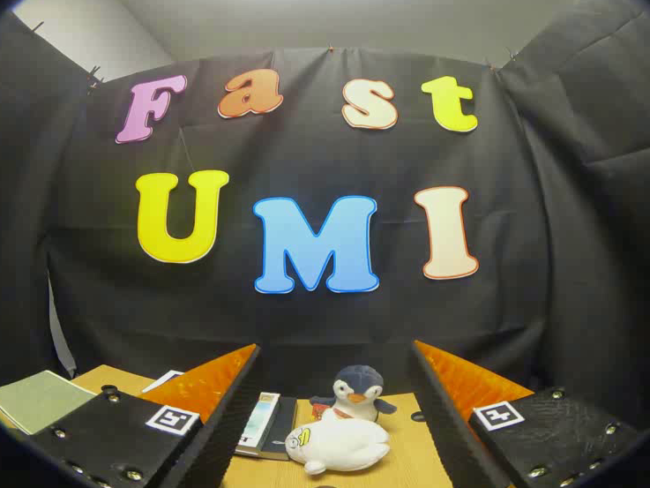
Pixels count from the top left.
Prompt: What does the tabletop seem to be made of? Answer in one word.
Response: Wood

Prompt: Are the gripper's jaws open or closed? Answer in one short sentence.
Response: The gripper's jaws are open.

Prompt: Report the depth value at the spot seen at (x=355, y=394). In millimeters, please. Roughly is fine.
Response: 481

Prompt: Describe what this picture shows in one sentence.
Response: A gripper with two orange-tipped jaws is open in front of two stuffed animals on a table, with colourful letters spelling "Fast UMI" on a black cloth behind them.

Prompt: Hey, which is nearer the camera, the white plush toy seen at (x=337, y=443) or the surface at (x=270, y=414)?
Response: white plush toy seen at (x=337, y=443)

